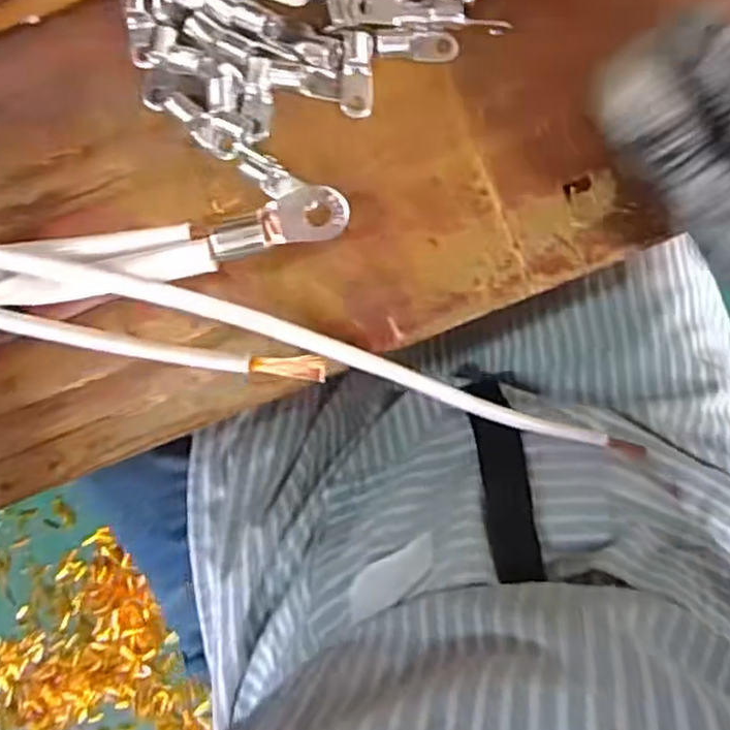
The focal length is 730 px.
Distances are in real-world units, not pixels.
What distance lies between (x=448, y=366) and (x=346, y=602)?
0.221 metres

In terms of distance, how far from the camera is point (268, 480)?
17.04 inches

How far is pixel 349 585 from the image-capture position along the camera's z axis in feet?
1.263

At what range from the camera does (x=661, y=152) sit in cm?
21.5

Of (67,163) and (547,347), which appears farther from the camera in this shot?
(547,347)

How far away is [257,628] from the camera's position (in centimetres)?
43.7

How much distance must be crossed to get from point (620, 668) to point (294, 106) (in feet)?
0.791

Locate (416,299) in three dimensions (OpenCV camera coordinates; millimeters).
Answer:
(22, -28, 299)

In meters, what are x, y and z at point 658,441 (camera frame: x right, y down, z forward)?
(0.171, 0.044, 0.418)

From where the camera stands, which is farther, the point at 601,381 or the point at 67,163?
the point at 601,381

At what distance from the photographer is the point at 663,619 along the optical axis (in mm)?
297

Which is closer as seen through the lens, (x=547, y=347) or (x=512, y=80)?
(x=512, y=80)

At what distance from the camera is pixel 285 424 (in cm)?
44.8

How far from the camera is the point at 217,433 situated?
437mm

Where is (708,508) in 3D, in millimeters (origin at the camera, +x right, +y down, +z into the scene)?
(193, 80, 403)

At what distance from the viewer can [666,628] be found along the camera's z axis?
294 millimetres

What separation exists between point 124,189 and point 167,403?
9.2cm

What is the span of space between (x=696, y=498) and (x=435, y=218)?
23.5 cm

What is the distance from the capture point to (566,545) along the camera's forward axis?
359 mm

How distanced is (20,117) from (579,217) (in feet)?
0.783

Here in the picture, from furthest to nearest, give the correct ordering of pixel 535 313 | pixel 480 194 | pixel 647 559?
pixel 535 313 → pixel 647 559 → pixel 480 194

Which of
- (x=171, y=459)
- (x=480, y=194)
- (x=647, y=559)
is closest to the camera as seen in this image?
(x=480, y=194)

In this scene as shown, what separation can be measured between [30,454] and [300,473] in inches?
6.12
